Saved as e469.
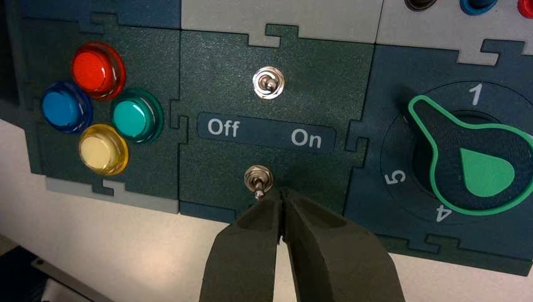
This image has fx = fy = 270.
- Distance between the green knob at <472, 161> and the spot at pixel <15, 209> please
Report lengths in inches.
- 17.1 in.
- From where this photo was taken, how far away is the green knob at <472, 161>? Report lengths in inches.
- 4.3 in.
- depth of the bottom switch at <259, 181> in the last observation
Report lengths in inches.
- 6.0 in.
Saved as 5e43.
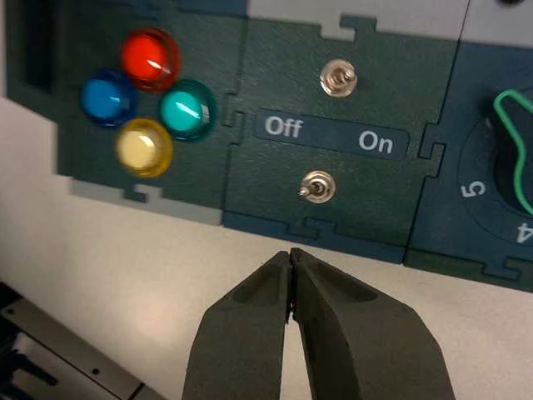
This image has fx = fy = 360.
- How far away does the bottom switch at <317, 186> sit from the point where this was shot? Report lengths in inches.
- 7.1 in.
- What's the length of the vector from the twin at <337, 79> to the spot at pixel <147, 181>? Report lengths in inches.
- 4.6 in.
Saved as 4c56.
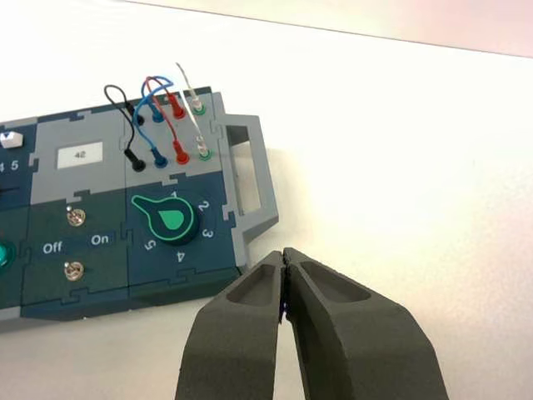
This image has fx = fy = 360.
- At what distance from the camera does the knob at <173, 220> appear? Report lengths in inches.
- 12.3 in.
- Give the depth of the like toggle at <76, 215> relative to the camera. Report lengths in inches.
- 13.3 in.
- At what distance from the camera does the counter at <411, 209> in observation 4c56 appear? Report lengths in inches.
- 16.4 in.
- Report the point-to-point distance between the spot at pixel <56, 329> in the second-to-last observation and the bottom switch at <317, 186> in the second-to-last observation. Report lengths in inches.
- 18.0 in.
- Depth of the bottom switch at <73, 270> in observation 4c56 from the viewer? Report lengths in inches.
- 12.5 in.
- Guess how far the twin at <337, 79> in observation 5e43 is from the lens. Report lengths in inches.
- 6.7 in.
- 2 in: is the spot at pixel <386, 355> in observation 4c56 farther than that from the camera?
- Yes.
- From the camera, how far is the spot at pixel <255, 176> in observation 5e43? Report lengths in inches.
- 7.4 in.
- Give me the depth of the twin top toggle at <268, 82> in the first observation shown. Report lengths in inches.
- 5.5 in.
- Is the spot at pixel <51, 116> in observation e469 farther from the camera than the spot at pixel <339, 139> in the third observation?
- No.
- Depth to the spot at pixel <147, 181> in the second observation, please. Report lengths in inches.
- 8.0 in.
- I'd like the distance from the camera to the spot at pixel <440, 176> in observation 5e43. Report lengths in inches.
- 6.6 in.
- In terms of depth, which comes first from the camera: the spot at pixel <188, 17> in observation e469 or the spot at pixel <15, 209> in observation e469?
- The spot at pixel <188, 17> in observation e469.
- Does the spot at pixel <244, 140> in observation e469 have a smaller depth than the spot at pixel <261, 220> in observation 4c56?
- Yes.
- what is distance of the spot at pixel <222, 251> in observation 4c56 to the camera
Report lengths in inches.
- 12.6 in.
